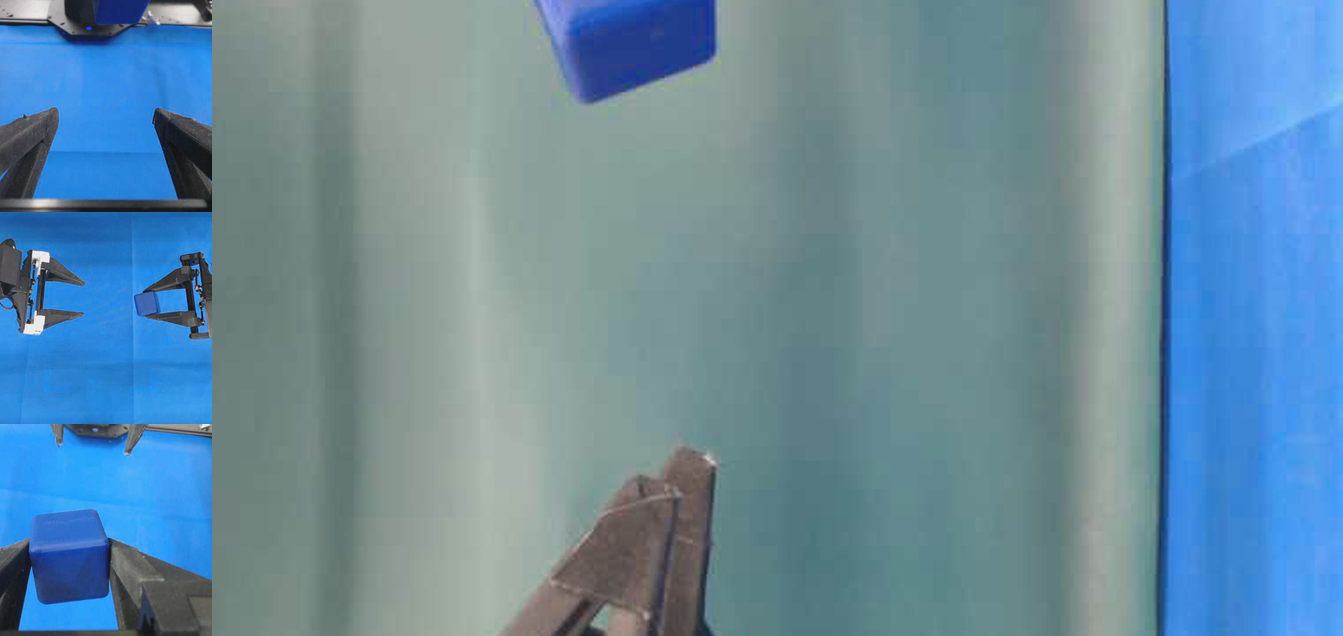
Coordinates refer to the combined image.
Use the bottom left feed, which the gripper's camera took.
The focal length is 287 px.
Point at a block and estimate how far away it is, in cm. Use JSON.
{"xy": [69, 557], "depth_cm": 13.3}
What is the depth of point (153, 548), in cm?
49.1
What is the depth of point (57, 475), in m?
0.572
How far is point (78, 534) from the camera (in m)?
0.137
